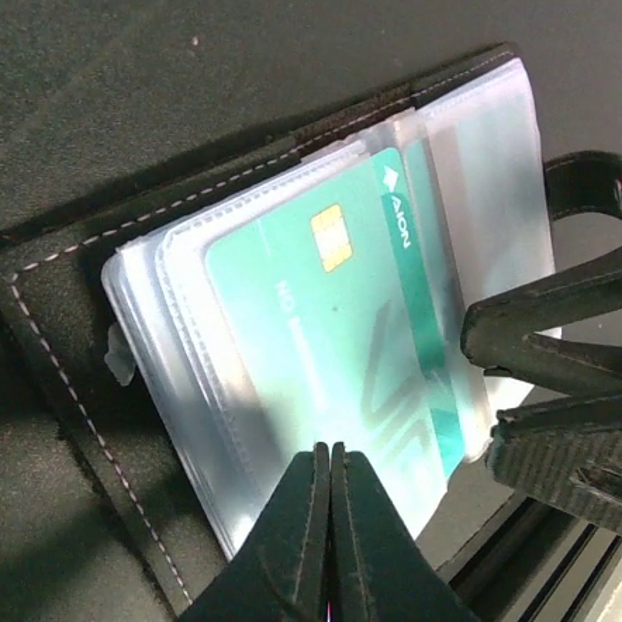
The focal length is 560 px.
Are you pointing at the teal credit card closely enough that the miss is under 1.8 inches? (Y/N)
Y
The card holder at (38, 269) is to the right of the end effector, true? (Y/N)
N
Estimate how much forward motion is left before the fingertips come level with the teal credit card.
0.9 inches
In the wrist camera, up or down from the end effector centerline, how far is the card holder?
up: 1.5 inches
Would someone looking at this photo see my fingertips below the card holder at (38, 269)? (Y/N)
Y
